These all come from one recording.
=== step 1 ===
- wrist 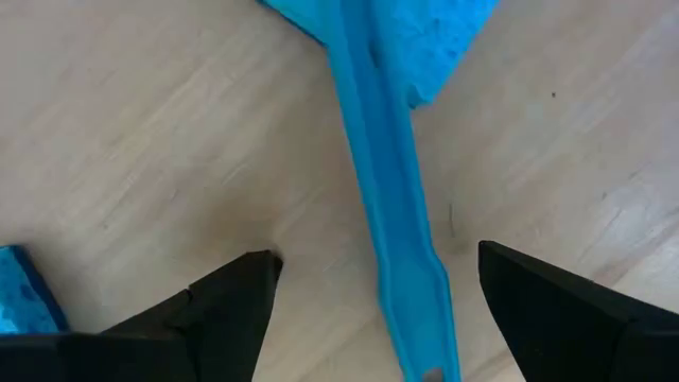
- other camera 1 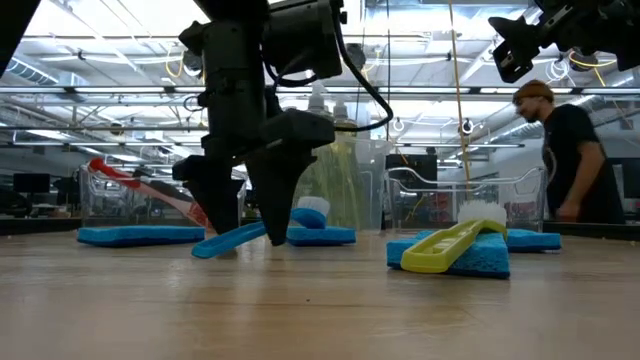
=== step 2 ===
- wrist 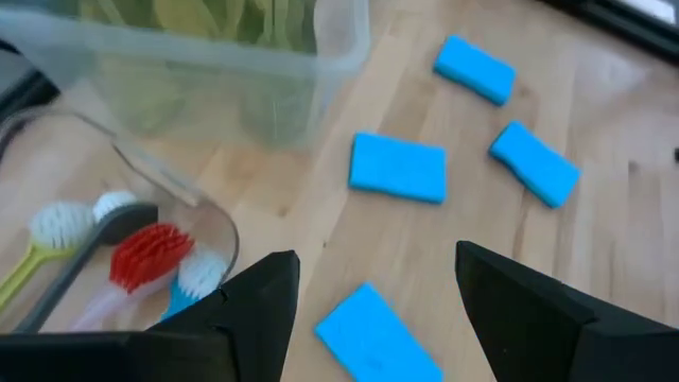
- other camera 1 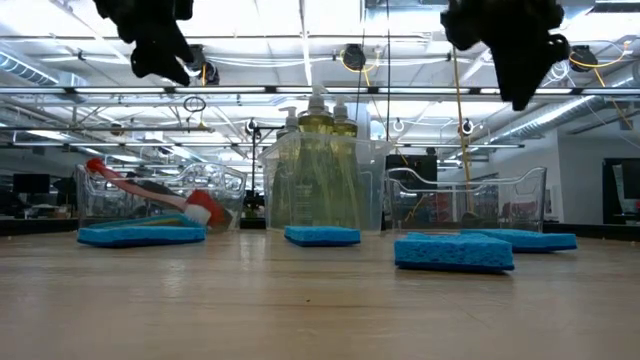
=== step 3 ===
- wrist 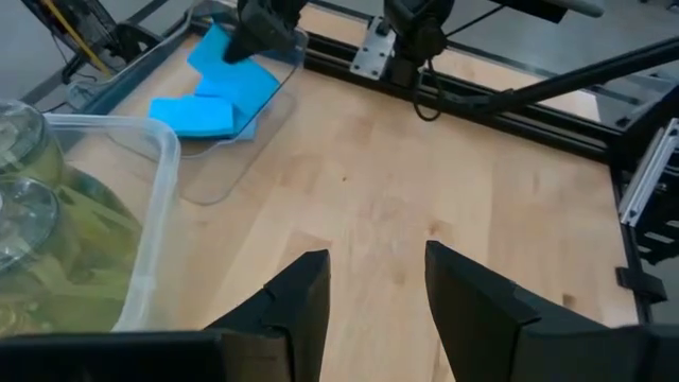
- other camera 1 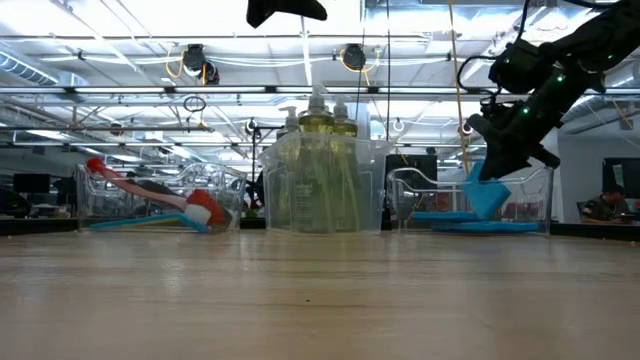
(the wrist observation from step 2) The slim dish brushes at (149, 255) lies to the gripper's left.
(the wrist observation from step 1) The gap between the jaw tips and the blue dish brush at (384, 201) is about 23 mm.
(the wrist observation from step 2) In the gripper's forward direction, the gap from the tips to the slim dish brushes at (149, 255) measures 115 mm.
